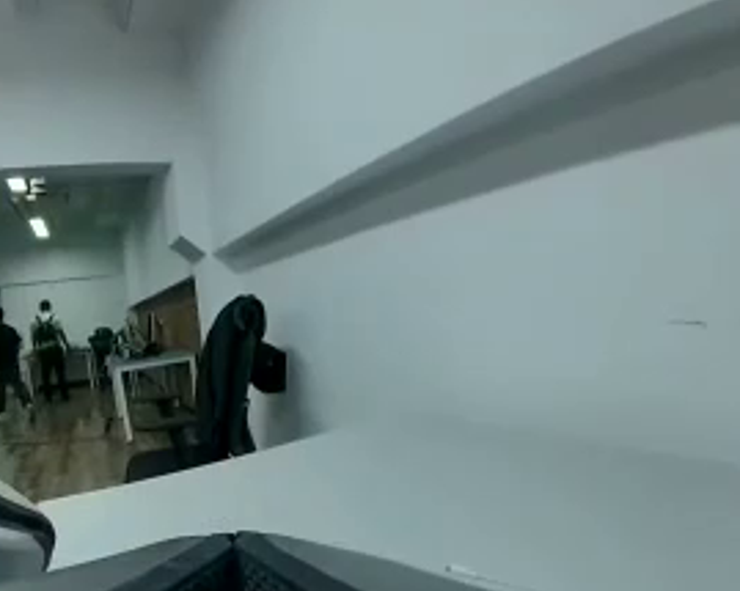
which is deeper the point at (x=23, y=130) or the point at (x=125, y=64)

The point at (x=125, y=64).

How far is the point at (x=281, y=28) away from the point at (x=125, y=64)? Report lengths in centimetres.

Approximately 165 cm.

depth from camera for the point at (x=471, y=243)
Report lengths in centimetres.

Approximately 121 cm.

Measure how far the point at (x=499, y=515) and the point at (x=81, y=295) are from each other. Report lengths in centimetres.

Approximately 581 cm.

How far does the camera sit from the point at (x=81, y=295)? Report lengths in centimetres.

Approximately 472 cm.

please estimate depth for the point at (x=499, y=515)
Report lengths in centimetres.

Approximately 59 cm.

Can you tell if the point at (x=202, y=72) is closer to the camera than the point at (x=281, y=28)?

Nope.

